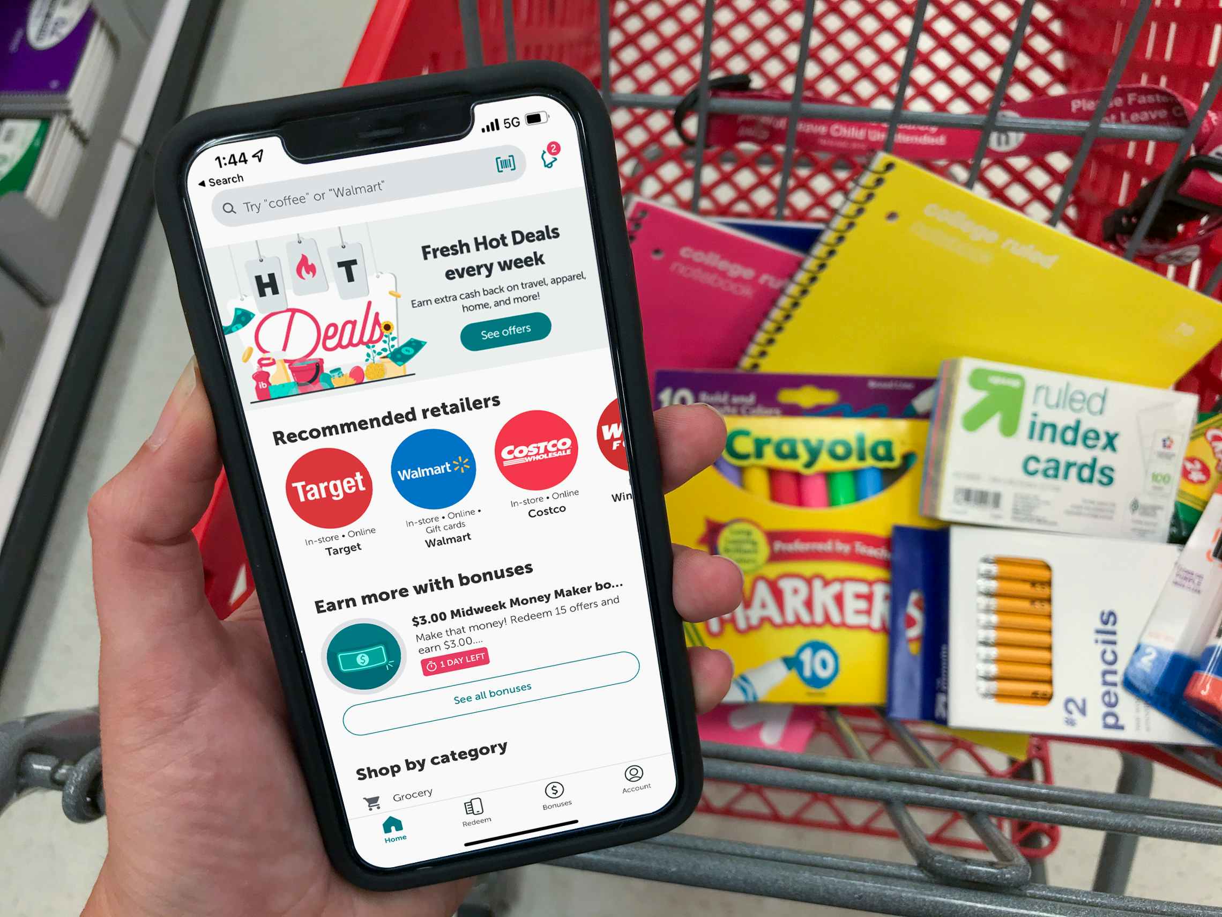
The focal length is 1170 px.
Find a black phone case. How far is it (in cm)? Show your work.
Pixel: (253, 495)
Edges: (369, 86), (522, 862)
Size in the image = sqrt((522 - 369)^2 + (862 - 86)^2) = 791 px
Actual size ≈ 15.0 cm
Distance from the camera = focal length * actual size / size in the image = 1170 * 15.0 / 791 = 22.2 cm
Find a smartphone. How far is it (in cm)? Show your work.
Pixel: (444, 460)
Edges: (364, 87), (523, 863)
Size in the image = sqrt((523 - 364)^2 + (863 - 87)^2) = 792 px
Actual size ≈ 15.2 cm
Distance from the camera = focal length * actual size / size in the image = 1170 * 15.2 / 792 = 22.5 cm
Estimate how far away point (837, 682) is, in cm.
27.6
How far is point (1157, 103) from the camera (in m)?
0.253
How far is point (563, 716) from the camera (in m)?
0.231
